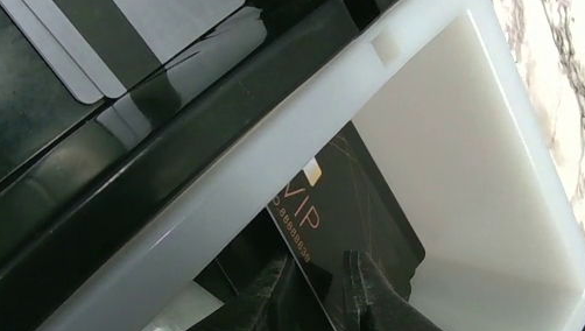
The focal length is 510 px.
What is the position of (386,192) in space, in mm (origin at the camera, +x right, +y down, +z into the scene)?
(35, 10, 187)

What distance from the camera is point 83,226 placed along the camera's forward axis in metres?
0.07

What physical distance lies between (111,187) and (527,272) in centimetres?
13.9

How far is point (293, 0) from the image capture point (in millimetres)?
125

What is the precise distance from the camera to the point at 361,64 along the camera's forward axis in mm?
99

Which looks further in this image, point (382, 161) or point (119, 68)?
point (382, 161)

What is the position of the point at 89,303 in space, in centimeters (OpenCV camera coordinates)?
(-2.9, 2.0, 7.5)

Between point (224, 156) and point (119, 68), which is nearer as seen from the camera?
point (224, 156)

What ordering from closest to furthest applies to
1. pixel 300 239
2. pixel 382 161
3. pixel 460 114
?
pixel 460 114 < pixel 300 239 < pixel 382 161

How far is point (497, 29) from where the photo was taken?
0.390ft

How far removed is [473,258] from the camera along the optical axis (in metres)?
0.18

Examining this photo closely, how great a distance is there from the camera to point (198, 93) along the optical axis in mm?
86

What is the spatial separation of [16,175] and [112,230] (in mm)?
75

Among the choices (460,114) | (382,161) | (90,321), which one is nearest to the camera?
(90,321)

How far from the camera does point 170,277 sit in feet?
0.27

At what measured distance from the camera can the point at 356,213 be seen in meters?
0.18

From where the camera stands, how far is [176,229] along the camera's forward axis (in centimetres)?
8.1

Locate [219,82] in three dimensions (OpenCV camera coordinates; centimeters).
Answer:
(-1.2, -1.4, 8.6)

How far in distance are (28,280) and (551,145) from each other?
27.0 centimetres

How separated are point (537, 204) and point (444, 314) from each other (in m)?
0.06

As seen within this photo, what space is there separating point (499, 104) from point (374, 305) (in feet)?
0.21

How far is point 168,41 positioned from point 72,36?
0.081 feet

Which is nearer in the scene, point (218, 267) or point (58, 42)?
point (58, 42)
